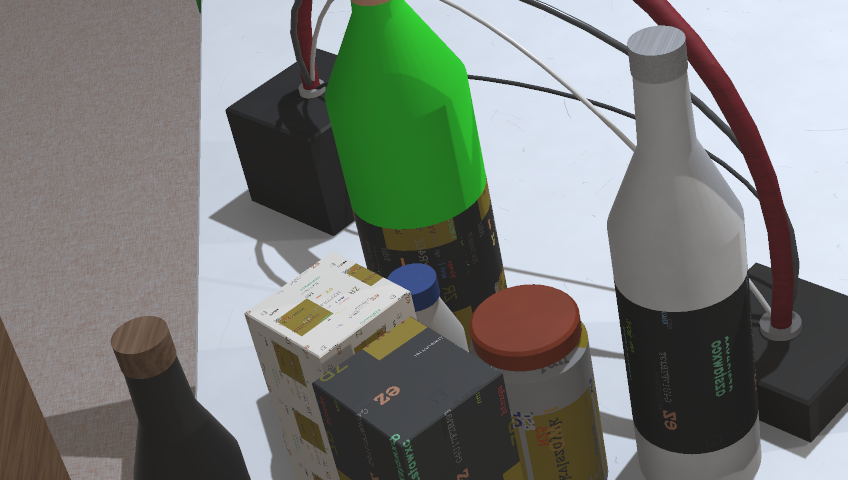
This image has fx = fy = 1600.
the jar seen at <544, 380> depth (from camera): 90.8 centimetres
farther from camera (pixel <247, 89> vs pixel <441, 424>): Pixel <247, 89>
distant one of pixel <404, 325>, pixel <297, 55>: Pixel <297, 55>
the bottle seen at <682, 284> depth value: 87.0 centimetres
z offset pixel <274, 131> from pixel <725, 224>: 36.7 centimetres
pixel <560, 73> depth: 139.7 centimetres
distance the jar seen at <544, 380> to pixel <725, 224>: 13.7 centimetres
